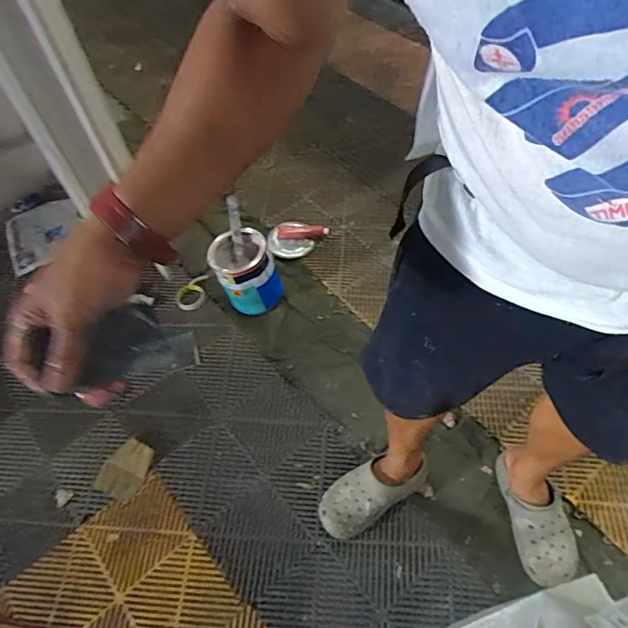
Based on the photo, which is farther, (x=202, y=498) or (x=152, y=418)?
(x=152, y=418)

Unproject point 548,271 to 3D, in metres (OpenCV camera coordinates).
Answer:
(0.225, -0.041, 0.481)

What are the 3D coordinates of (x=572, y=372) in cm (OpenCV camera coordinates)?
(29.9, 6.8, 57.8)

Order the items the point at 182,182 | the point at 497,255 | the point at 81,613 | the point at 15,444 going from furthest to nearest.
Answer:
the point at 15,444 > the point at 81,613 > the point at 497,255 > the point at 182,182

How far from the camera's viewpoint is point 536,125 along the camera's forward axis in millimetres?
292

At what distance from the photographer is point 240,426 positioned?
1320 mm

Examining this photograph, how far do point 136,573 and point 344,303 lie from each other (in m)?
0.87

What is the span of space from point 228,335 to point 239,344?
0.167 ft

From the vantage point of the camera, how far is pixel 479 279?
535 mm

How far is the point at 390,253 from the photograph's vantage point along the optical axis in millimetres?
1636

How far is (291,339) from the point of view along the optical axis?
4.798 feet

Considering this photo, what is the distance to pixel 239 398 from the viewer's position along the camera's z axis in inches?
53.56

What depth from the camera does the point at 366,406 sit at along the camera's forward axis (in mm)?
1326

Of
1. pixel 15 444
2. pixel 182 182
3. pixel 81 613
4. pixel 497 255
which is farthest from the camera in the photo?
pixel 15 444

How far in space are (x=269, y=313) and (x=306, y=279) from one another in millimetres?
171

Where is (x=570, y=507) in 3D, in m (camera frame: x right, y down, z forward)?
(0.589, 0.444, 1.150)

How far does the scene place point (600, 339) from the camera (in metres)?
0.52

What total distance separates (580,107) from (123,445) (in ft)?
4.15

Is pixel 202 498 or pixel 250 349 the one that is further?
pixel 250 349

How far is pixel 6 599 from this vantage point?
1.11m

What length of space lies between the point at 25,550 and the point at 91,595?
0.673 ft

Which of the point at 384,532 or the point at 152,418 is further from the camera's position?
the point at 152,418

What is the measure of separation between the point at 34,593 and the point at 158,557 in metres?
0.28
